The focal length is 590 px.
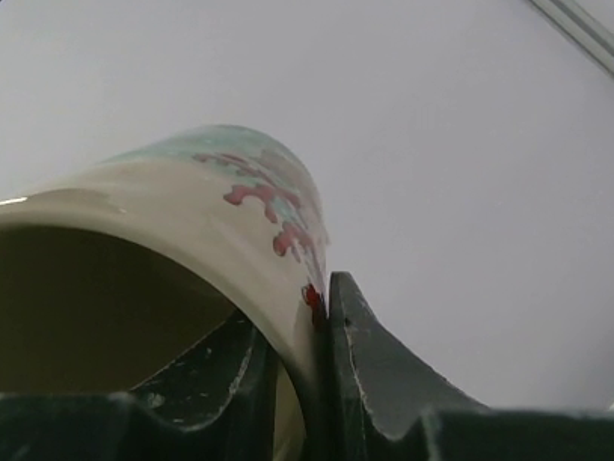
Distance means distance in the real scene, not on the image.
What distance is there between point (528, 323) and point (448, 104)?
0.308 m

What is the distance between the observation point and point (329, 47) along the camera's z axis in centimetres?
76.9

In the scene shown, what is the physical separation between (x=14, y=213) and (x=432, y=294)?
71.8cm

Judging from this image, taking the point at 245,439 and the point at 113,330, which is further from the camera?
the point at 113,330

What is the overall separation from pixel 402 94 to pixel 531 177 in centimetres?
20.4

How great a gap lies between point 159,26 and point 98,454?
0.810m

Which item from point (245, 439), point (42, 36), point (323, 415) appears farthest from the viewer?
point (42, 36)

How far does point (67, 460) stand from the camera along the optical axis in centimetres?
3.2

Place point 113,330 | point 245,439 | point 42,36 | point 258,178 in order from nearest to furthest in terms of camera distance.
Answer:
1. point 245,439
2. point 258,178
3. point 113,330
4. point 42,36

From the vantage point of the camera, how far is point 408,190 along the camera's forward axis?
77.5 cm

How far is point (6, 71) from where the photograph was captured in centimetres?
77.3

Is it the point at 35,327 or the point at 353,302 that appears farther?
the point at 35,327

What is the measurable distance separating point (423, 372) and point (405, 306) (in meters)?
0.708

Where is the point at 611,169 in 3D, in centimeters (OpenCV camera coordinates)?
(40.6, -8.1, 77.2)

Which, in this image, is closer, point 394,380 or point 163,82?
point 394,380

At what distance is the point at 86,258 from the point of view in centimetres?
16.6

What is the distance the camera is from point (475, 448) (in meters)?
0.033

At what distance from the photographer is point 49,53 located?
77.2 cm

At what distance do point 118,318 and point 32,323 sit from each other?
28 millimetres

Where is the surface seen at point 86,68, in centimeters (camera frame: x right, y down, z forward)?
(-28.9, -21.4, 77.2)

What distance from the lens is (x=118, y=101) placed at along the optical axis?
30.45 inches

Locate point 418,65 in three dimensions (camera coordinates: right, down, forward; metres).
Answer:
(0.148, -0.219, 0.769)

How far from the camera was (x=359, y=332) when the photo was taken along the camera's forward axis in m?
0.102
